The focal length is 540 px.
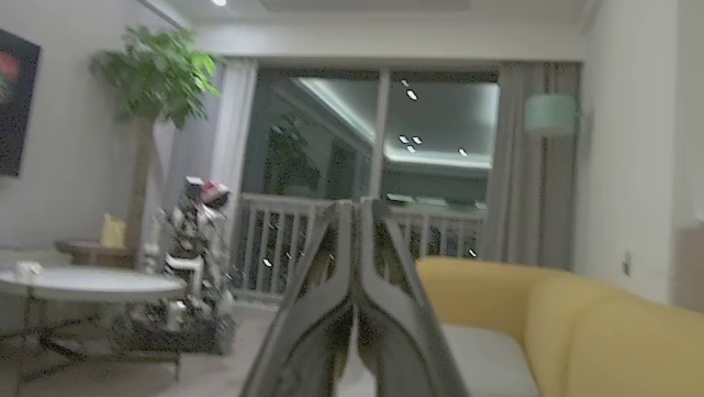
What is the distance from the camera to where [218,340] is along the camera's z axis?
308.0 cm

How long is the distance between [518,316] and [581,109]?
65.06 inches

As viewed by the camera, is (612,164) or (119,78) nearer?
(612,164)

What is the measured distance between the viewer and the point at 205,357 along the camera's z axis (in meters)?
3.043

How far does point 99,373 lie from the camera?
8.400 feet

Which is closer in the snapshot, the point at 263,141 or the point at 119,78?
the point at 119,78

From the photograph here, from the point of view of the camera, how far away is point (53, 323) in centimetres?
304.4

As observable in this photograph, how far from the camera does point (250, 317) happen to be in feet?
13.743

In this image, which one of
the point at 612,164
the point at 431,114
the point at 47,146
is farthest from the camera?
the point at 431,114

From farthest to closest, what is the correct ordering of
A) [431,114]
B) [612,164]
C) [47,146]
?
[431,114], [47,146], [612,164]

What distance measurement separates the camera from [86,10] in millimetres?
3234

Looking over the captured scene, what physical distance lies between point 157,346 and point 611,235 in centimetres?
233.5

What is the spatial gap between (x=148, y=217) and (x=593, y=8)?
3.209 metres

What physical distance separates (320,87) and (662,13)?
2.978m

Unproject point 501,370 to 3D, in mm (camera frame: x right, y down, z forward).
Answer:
(522, 598, 1928)

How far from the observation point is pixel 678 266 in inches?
64.05

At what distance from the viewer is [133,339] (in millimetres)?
2931

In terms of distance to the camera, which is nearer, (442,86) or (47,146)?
(47,146)

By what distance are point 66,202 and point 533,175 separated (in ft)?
9.825

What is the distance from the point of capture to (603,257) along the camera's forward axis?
2.670 m

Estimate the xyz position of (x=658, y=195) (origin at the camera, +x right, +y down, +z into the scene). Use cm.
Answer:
(104.0, -1.2, 183.4)

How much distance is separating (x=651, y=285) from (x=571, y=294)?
1.004 ft

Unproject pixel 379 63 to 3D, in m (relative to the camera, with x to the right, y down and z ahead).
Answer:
(0.213, -1.048, 4.149)
